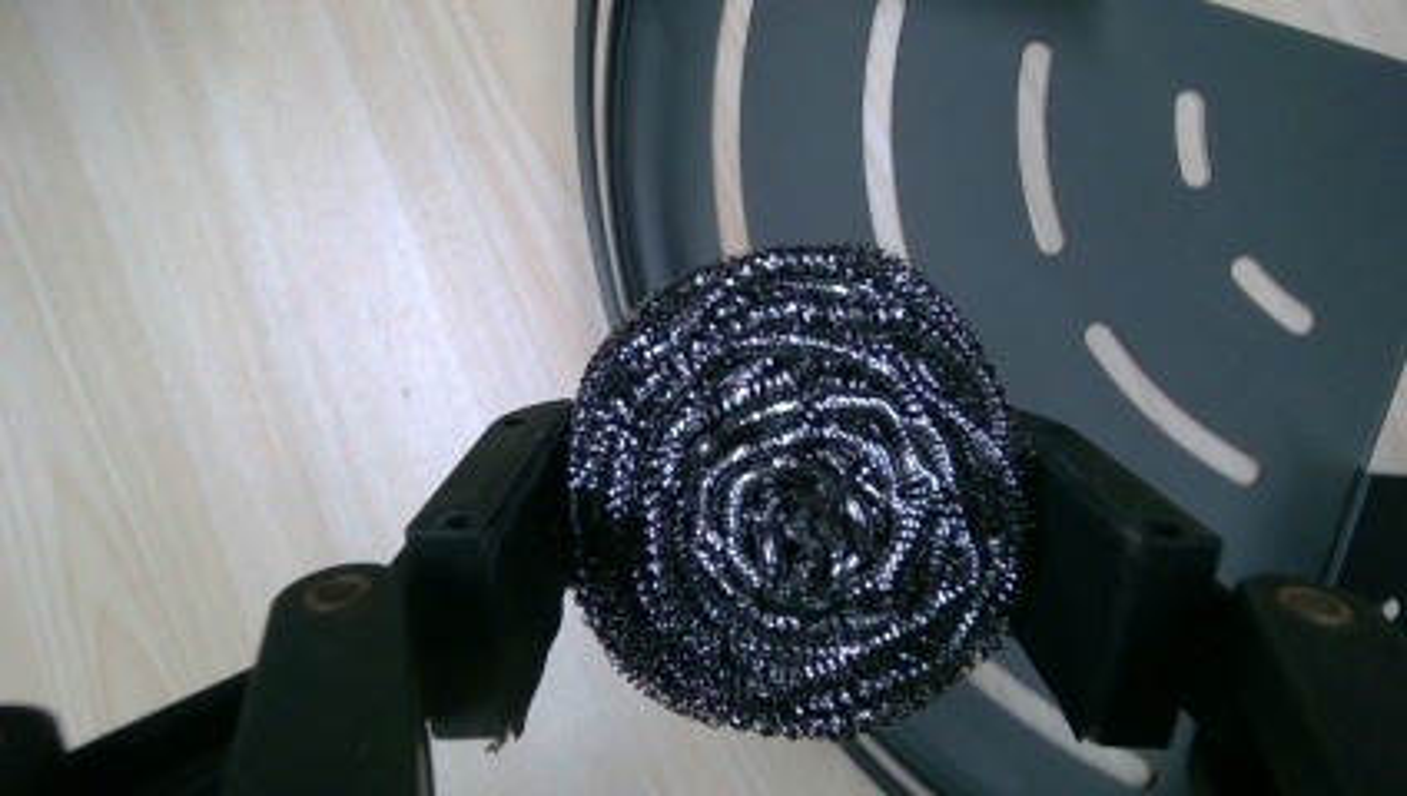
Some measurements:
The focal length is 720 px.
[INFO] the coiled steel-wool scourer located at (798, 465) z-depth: 3 in
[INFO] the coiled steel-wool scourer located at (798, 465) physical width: 2 in
